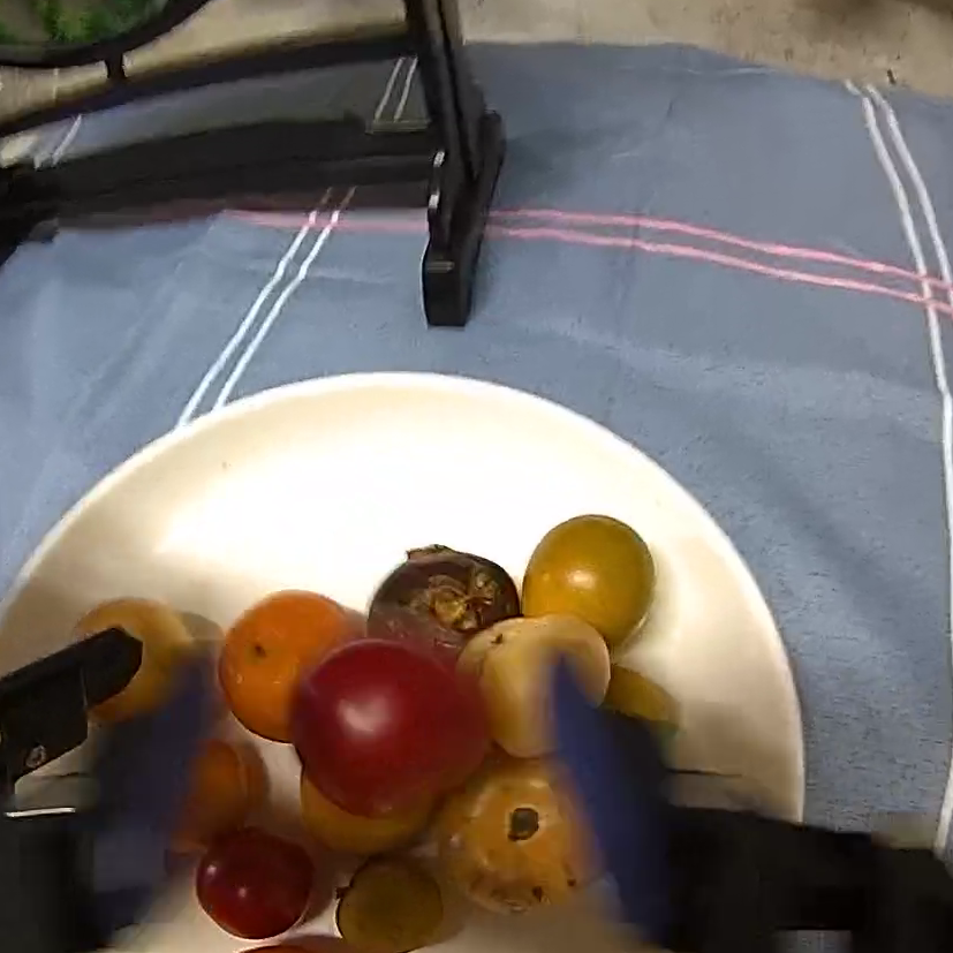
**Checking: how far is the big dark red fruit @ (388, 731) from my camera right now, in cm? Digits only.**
13.6

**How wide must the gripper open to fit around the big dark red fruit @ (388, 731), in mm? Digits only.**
41

